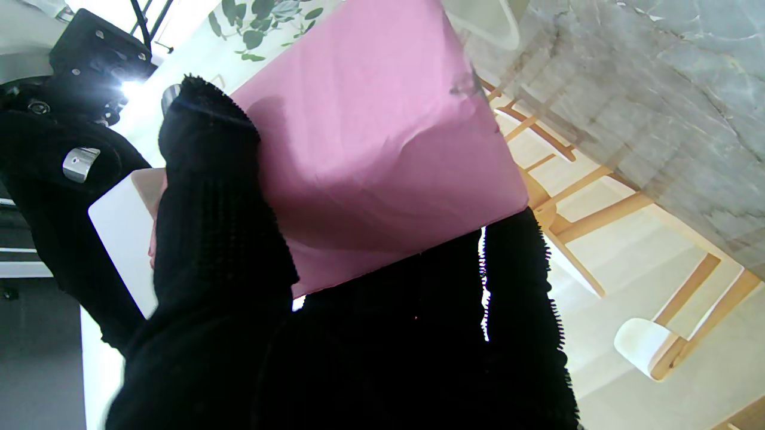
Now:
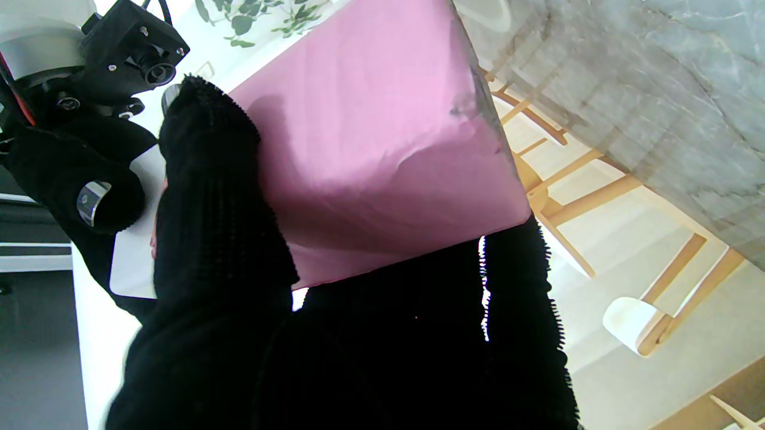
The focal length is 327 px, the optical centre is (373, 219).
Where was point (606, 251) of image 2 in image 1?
[617, 269]
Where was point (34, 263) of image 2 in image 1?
[43, 269]
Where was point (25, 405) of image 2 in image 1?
[27, 412]
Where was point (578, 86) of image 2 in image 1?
[586, 103]
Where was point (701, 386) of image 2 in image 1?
[718, 413]
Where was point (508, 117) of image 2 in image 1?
[515, 133]
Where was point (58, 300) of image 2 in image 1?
[65, 307]
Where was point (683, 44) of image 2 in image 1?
[695, 64]
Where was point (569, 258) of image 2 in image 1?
[578, 276]
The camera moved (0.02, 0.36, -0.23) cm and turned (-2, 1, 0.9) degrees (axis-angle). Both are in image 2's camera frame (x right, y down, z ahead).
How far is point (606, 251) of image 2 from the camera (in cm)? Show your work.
Same point in image 1: (617, 269)
Lens distortion: small
Corrected for the turn = (617, 269) rotated by (2, -1, -0.9) degrees = (608, 253)
Shift in x = 608 − 606 = 2 px, too small to triangulate
Estimated depth ≈ 36.3 cm
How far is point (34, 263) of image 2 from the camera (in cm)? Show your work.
Same point in image 1: (43, 269)
Lens distortion: small
Corrected for the turn = (43, 269) rotated by (2, -1, -0.9) degrees = (34, 263)
Shift in x = 34 − 34 = 0 px, too small to triangulate
Estimated depth ≈ 232.6 cm
